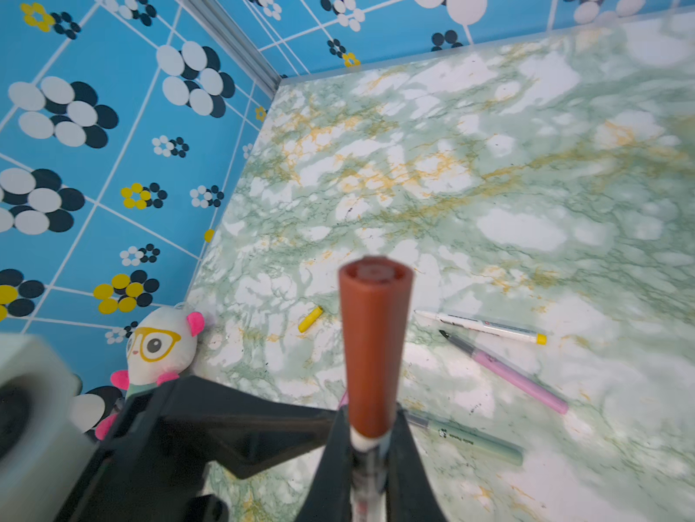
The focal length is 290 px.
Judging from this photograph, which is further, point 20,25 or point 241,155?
point 241,155

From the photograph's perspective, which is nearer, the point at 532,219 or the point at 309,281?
the point at 532,219

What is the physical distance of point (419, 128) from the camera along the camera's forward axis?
41.1 cm

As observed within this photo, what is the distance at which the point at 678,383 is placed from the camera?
212 millimetres

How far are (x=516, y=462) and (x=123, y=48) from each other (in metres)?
0.749

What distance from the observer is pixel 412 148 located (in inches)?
16.07

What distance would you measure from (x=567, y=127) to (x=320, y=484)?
15.42 inches

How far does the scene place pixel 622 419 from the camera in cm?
22.2

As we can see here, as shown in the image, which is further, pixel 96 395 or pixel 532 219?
pixel 96 395

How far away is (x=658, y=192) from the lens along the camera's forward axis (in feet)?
0.823

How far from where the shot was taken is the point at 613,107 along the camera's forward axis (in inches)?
11.40

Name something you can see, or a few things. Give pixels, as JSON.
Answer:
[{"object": "brown cap", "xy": [375, 342]}]

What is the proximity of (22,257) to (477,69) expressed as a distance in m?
0.710

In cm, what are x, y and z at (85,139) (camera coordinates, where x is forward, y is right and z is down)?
(47.6, -41.8, -18.2)

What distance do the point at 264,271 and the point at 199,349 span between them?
0.567ft

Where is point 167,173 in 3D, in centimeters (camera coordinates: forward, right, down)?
(57.5, -35.0, -15.9)

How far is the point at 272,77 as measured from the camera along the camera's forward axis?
2.200ft

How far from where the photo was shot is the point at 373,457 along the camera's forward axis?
7.1 centimetres
